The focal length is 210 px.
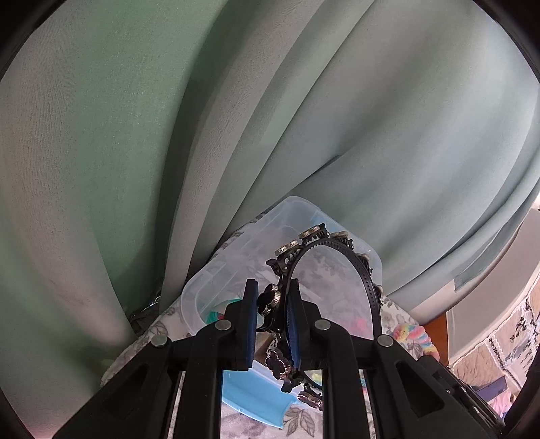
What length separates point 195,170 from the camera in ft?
0.748

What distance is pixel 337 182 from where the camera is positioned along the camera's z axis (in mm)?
402

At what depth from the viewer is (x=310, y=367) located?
66 millimetres

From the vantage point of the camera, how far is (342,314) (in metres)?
0.433

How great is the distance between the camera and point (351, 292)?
49.7 centimetres

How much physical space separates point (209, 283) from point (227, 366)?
0.125m

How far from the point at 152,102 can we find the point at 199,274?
0.643 ft

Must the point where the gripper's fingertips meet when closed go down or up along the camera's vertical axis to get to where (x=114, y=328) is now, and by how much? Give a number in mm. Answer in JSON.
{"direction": "down", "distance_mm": 83}

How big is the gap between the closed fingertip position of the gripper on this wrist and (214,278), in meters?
0.081

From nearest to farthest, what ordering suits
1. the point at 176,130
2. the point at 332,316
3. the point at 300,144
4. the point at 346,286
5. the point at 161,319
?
the point at 176,130 < the point at 161,319 < the point at 300,144 < the point at 332,316 < the point at 346,286

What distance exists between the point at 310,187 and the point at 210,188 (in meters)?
0.252

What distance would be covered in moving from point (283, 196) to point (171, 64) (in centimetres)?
35.8

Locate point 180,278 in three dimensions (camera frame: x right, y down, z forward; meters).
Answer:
(-0.161, 0.084, 0.349)

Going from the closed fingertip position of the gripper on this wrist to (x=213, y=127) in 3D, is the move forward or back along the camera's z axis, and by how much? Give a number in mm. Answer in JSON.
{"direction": "forward", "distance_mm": 67}

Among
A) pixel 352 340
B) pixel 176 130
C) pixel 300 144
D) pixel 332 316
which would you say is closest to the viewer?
pixel 352 340

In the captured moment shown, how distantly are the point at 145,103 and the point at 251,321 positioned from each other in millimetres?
237

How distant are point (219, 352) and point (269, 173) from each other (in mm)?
367

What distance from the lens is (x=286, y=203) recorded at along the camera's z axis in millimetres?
342

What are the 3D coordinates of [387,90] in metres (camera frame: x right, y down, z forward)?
(0.221, -0.264, 0.275)

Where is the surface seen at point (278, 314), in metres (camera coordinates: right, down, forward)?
(0.005, 0.045, 0.108)

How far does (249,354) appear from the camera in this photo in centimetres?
6.8

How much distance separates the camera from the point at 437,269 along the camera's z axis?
15.98 inches

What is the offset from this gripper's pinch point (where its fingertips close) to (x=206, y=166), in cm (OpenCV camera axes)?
(-7.3, -11.0, 9.5)

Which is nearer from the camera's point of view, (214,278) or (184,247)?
(214,278)

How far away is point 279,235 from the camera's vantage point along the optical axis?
41.4cm

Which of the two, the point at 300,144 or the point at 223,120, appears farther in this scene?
the point at 300,144

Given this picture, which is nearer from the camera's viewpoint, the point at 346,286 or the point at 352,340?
the point at 352,340
